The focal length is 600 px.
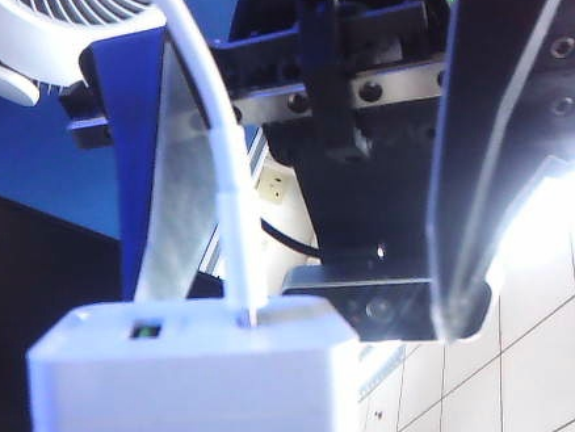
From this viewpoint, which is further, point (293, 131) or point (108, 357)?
point (293, 131)

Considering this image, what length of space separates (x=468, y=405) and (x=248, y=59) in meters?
3.356

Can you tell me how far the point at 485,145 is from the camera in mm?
119

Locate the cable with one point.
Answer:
(221, 152)

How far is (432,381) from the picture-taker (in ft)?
11.844

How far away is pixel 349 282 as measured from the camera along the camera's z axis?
0.208 meters

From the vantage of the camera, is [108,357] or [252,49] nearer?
[108,357]

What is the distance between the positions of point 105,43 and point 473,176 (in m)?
0.097

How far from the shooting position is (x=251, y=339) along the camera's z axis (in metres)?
0.082

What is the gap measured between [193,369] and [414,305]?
0.456ft

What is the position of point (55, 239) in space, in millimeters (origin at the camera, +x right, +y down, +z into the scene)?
(-164, 17, 417)

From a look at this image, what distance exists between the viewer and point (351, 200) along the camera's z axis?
201 millimetres

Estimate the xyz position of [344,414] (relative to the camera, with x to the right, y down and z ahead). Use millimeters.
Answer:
(8, 26, 79)

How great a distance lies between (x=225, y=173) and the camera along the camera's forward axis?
0.103 m

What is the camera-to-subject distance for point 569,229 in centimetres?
315.7

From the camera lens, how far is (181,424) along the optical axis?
3.01 inches

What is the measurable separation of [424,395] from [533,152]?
3717mm

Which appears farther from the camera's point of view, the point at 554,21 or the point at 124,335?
the point at 554,21
